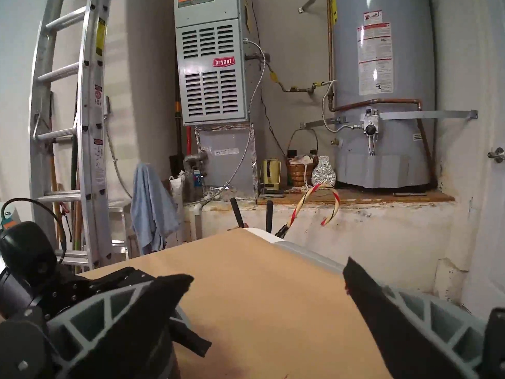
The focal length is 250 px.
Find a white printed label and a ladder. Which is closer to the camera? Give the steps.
White printed label: at (231, 150), depth ≈ 150.0 cm
Ladder: at (94, 15), depth ≈ 96.1 cm
Depths: 96.1 < 150.0
Answer: ladder
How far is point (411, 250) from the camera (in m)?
1.389
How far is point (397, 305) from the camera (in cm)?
7.4
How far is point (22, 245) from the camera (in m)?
0.156
